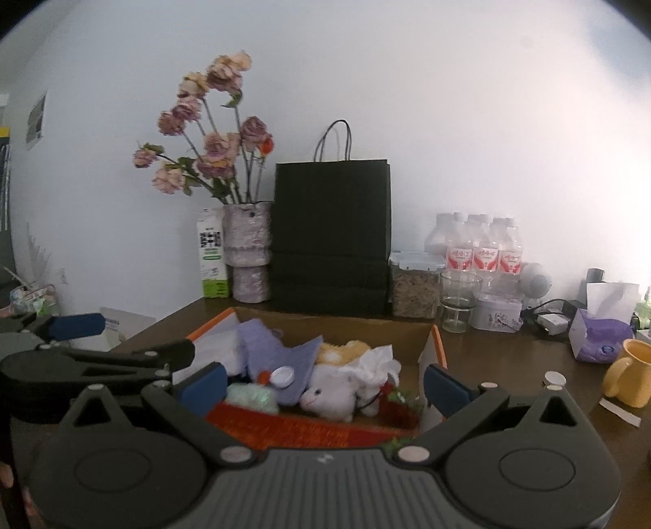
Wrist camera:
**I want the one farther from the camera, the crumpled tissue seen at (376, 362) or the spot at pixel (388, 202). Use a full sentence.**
Depth comparison of the crumpled tissue seen at (376, 362) and the spot at pixel (388, 202): the farther is the spot at pixel (388, 202).

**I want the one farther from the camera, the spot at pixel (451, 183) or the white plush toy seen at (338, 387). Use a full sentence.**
Depth comparison of the spot at pixel (451, 183) and the white plush toy seen at (338, 387): the farther is the spot at pixel (451, 183).

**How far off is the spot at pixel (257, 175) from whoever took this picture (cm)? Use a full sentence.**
The spot at pixel (257, 175) has a depth from the camera of 71.0 centimetres.

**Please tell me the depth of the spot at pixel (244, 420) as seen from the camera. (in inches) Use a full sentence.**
The range from the camera to the spot at pixel (244, 420) is 10.3 inches.

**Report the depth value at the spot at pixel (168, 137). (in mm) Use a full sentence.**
The spot at pixel (168, 137) has a depth from the camera of 778 millimetres.

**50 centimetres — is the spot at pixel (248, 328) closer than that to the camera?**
Yes.

